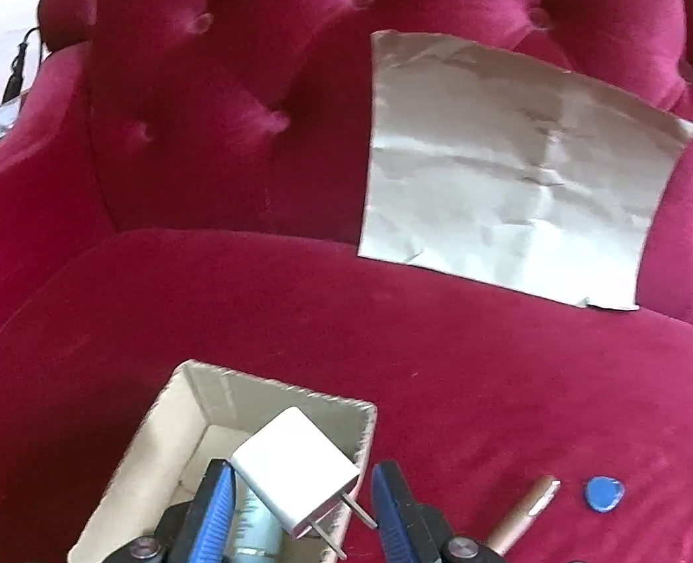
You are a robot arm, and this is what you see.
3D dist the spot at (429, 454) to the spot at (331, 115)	33 cm
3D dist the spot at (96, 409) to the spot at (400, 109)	38 cm
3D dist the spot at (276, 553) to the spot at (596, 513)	22 cm
